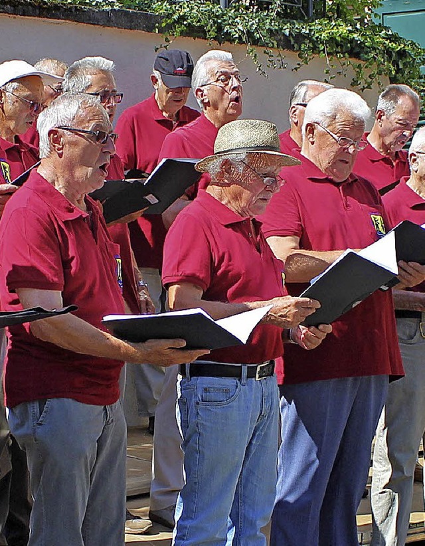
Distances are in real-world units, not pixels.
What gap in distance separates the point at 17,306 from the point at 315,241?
212 cm

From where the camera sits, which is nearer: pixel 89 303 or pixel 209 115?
pixel 89 303

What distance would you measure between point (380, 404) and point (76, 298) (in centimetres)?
228

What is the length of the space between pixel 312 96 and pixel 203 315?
233 inches

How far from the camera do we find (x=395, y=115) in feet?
40.5

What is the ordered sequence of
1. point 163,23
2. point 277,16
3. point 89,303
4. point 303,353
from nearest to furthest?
point 89,303 → point 303,353 → point 163,23 → point 277,16

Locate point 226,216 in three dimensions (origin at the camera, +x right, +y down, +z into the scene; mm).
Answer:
(55, -219, 7719)

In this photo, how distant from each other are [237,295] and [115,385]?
66 centimetres

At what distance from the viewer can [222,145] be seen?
7.91 meters

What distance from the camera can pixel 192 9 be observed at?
15.3 m

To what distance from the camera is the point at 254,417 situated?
24.9 feet

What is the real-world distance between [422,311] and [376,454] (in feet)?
2.45

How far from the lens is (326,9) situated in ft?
62.0

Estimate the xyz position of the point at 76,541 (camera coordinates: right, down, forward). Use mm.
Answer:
(-467, 921, 6867)

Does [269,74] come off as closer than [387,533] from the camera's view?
No

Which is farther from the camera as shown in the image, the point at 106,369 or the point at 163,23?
the point at 163,23

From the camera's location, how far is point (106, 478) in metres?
7.21

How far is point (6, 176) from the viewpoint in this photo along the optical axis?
30.1 ft

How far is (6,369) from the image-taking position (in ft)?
22.9

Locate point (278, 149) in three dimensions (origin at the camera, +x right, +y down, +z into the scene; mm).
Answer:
(263, -490, 7949)

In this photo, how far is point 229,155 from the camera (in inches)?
306

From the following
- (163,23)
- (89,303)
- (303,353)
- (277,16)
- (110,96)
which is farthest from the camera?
(277,16)

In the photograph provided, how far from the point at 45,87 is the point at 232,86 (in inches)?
42.3
